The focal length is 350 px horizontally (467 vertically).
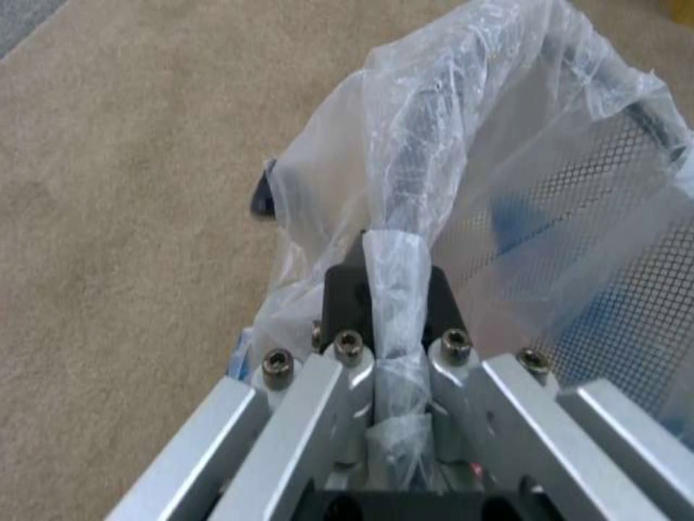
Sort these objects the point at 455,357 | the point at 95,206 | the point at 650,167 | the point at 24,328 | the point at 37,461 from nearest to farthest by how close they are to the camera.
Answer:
the point at 455,357 < the point at 650,167 < the point at 37,461 < the point at 24,328 < the point at 95,206

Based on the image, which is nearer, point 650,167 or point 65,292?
point 650,167

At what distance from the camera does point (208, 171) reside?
47.4cm

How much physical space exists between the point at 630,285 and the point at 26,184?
611 mm

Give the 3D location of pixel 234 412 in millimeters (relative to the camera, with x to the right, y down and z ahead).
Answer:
(-24, 24, 77)

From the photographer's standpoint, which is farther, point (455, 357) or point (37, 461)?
point (37, 461)

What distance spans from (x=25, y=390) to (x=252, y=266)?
9.11 inches

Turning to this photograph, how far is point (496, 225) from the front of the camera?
21.9 cm

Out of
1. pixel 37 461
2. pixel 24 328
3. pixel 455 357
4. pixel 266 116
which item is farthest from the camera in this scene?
pixel 266 116

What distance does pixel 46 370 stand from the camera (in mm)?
348

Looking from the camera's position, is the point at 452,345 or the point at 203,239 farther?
the point at 203,239

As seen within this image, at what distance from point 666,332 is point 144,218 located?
0.491 m

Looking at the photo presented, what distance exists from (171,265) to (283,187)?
0.930 ft

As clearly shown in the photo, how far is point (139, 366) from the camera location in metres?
0.359

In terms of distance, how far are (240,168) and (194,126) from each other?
9.2 centimetres

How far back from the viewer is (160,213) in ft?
1.442

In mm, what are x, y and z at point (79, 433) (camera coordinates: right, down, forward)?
(-249, 118, 328)

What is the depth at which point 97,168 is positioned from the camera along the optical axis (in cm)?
45.8

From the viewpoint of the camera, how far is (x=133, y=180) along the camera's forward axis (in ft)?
1.495

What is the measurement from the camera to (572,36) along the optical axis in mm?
139

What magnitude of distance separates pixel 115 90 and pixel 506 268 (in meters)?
0.567

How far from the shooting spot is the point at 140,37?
22.75 inches

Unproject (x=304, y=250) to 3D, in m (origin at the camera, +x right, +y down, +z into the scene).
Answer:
(-0.021, -0.005, 0.185)
